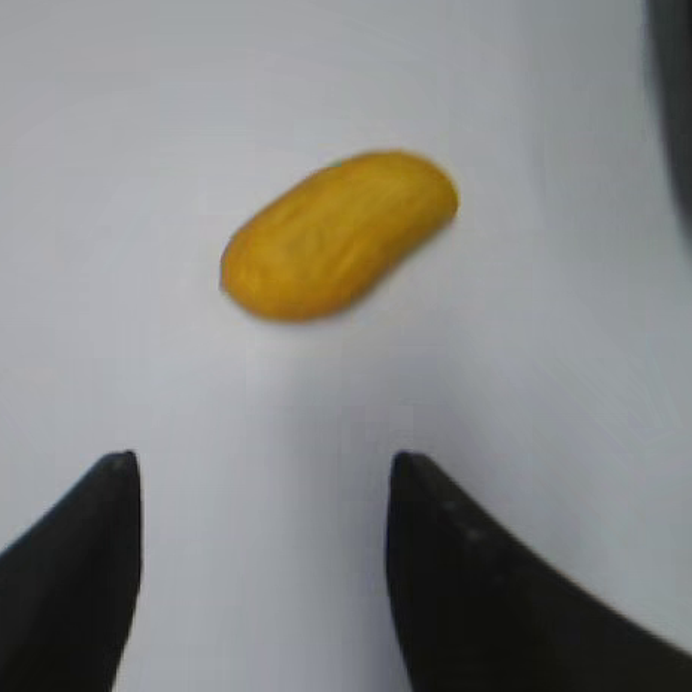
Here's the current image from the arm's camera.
Prompt: Figure out whether the dull orange-yellow oblong fruit @ (327,240) lies left or right of the hand.
Response: Right, I think.

Prompt: Advance the TCP 10 cm along its approach direction: would it remain short of the dull orange-yellow oblong fruit @ (327,240)?
Response: yep

